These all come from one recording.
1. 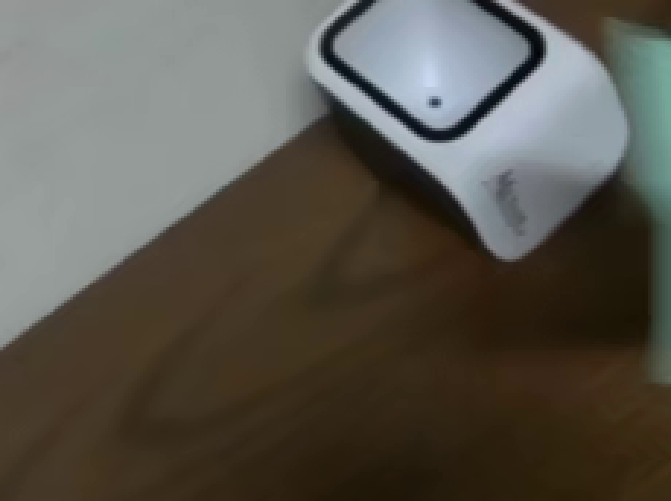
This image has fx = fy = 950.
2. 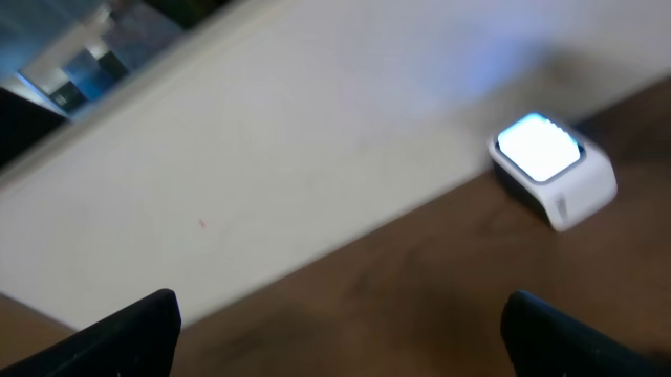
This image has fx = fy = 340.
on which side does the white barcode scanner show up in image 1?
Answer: right
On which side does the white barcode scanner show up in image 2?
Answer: right
